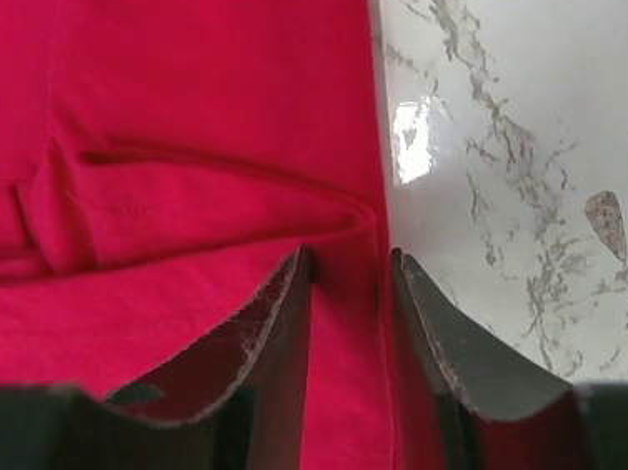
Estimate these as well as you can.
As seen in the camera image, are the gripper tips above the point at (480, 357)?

Yes.

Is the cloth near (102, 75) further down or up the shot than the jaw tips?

The cloth near (102, 75) is further up in the shot.

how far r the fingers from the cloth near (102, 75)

The fingertips are 80 mm from the cloth near (102, 75).

